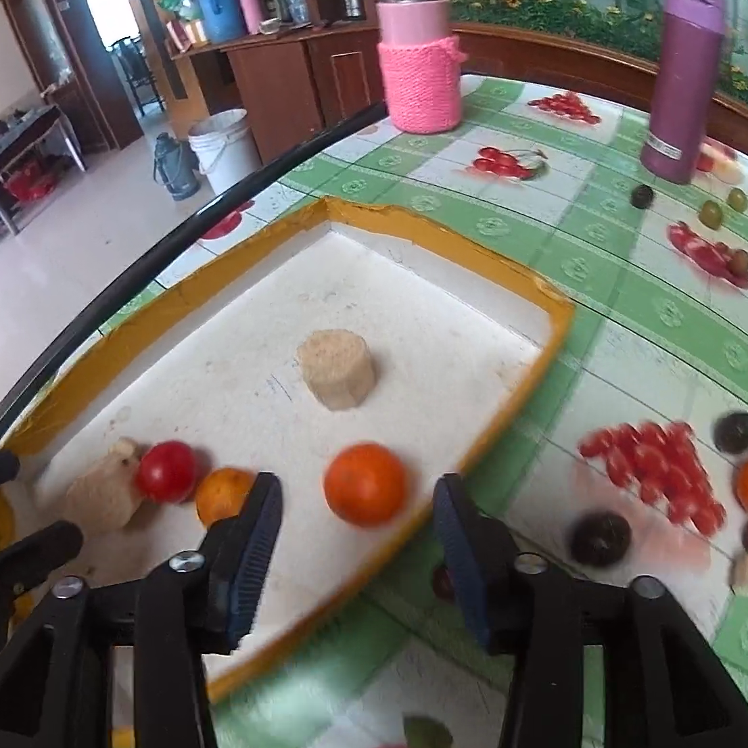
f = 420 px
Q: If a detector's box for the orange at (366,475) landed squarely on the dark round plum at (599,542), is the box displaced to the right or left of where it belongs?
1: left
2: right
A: 2
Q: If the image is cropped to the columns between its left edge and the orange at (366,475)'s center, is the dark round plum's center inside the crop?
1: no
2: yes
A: 1
